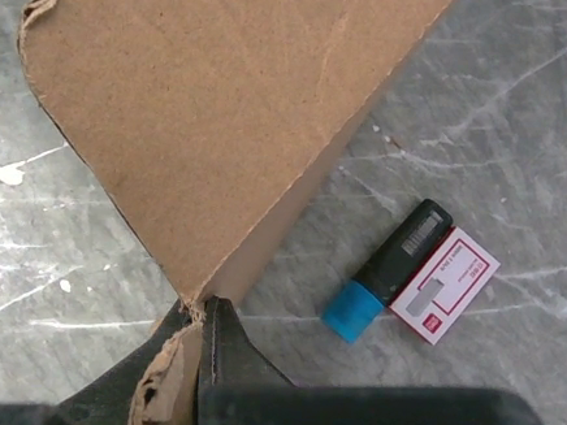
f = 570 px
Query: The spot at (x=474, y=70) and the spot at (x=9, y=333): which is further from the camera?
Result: spot at (x=474, y=70)
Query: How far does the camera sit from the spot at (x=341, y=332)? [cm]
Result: 35.5
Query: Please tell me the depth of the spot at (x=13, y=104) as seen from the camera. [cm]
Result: 35.5
